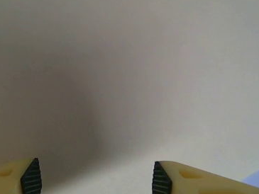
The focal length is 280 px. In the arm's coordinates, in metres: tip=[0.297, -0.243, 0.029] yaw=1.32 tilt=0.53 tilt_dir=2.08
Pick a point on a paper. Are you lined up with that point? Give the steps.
Paper: pixel (99, 41)
Going straight down, the gripper lands at: (82, 157)
Error right in the image ≈ 0.006 m
Error up in the image ≈ 0.044 m
Image right, in the arm's axes = (cos(yaw), sin(yaw)) = (cos(1.32), sin(1.32)) = (0.248, 0.969)
Image up, in the arm's axes = (-sin(yaw), cos(yaw)) = (-0.969, 0.248)
Move = error right · image right + error up · image up = 0.006 · (0.248, 0.969) + 0.044 · (-0.969, 0.248) = (-0.041, 0.017) m
Target = tip + move = (0.297, -0.243) + (-0.041, 0.017) = (0.256, -0.226) m
Length of the move = √((-0.041)² + 0.017²) = 0.044 m
Lined up (within 0.02 m)? 0.044 ≥ 0.02, so no
